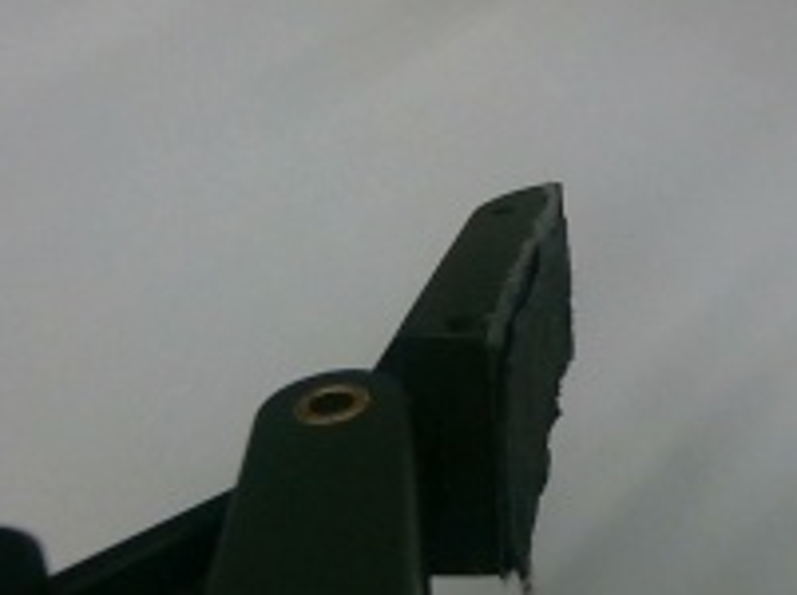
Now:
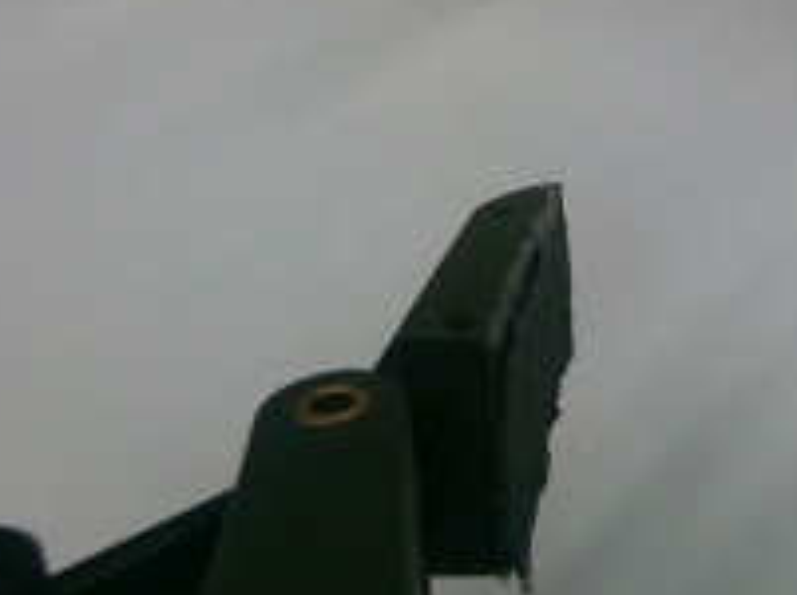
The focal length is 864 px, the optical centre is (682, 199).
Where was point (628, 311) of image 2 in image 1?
[628, 312]
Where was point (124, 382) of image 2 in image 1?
[126, 382]
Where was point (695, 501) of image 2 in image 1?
[695, 501]
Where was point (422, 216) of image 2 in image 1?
[423, 217]
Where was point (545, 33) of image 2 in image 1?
[546, 36]
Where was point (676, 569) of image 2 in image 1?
[675, 569]
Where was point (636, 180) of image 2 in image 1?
[636, 182]
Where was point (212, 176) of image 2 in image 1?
[214, 177]
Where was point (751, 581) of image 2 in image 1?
[751, 581]
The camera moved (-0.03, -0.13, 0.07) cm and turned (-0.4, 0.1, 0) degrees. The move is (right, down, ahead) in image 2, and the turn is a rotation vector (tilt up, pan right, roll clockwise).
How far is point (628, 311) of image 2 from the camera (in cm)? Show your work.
Same point in image 1: (628, 312)
Lens distortion: small
Without the rotation = (628, 312) rotated by (0.4, -0.1, 0) degrees = (627, 306)
Parallax in y = 306 − 311 = -5 px, too small to triangulate
Estimated depth ≈ 19.4 cm
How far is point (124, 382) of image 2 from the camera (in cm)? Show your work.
Same point in image 1: (126, 382)
Lens distortion: small
Without the rotation = (126, 382) rotated by (0.4, -0.1, 0) degrees = (125, 376)
Parallax in y = 376 − 382 = -6 px, too small to triangulate
Estimated depth ≈ 17.4 cm
